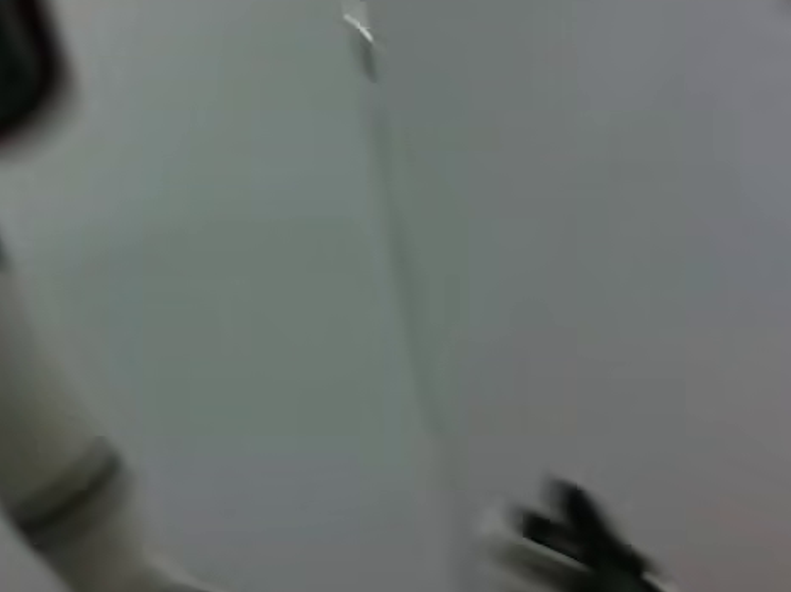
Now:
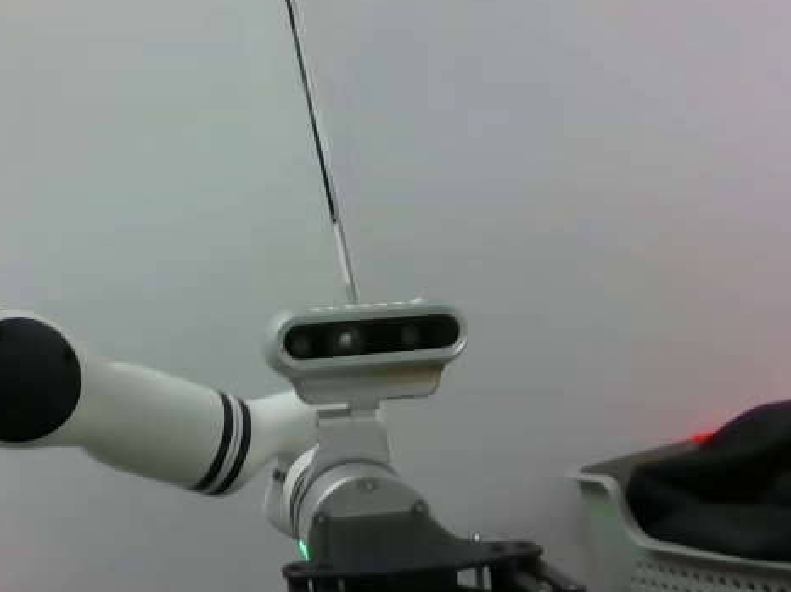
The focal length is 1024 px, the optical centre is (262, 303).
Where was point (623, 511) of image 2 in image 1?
out of view
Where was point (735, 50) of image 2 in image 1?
out of view
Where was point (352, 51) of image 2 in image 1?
[482, 357]
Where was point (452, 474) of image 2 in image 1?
out of view
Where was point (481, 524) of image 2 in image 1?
out of view
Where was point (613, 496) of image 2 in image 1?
out of view
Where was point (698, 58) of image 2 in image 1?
out of view
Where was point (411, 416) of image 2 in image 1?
out of view
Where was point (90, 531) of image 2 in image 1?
out of view
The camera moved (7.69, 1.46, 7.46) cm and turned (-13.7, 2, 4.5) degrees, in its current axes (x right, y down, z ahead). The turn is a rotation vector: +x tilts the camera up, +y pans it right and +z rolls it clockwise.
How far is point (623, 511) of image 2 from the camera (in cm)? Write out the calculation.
Match in image 1: out of view, so can't triangulate
Estimated depth ≈ 59.8 cm
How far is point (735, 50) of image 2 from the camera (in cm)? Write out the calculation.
Match in image 1: out of view, so can't triangulate
Estimated depth ≈ 76.3 cm
